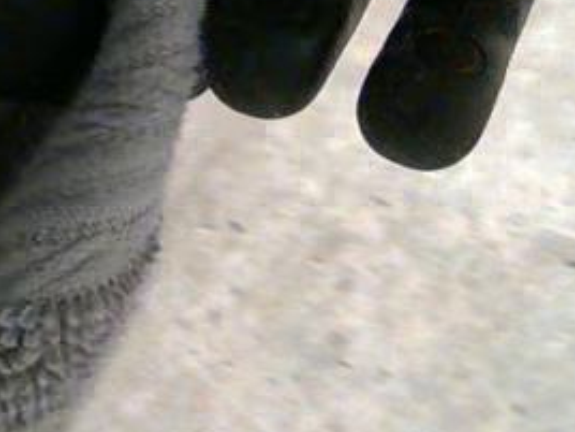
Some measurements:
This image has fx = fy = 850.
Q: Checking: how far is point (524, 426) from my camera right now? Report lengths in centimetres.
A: Around 68.0 centimetres.
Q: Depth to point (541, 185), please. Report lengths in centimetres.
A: Around 71.4 centimetres.
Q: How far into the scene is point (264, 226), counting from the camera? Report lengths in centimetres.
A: Around 73.9 centimetres.
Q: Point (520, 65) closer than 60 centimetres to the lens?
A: No.
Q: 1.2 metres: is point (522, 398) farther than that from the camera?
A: No.
